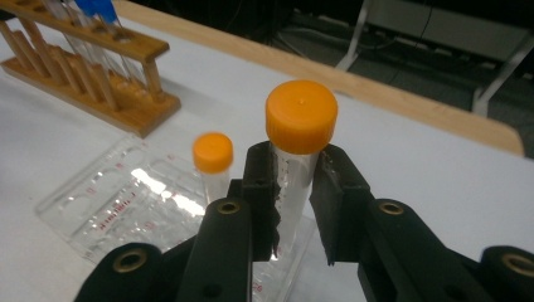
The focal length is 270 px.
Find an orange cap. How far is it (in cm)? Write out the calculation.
Position in the image: (301, 106)
Edge pixels: (301, 81), (301, 154)
Size in pixels = 154 - 81 = 73 px
True size ≈ 2.1 cm
Depth = focal length · true size / size in pixels = 270 · 2.1 / 73 = 7.8 cm
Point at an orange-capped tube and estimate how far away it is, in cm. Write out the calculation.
Position in the image: (212, 146)
Edge pixels: (197, 167), (228, 167)
Size in pixels = 228 - 197 = 31 px
True size ≈ 1.6 cm
Depth = focal length · true size / size in pixels = 270 · 1.6 / 31 = 13.9 cm
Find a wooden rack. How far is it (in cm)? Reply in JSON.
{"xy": [129, 101], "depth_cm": 32.3}
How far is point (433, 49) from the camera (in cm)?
187.2
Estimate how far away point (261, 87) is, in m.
0.39
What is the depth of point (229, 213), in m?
0.07
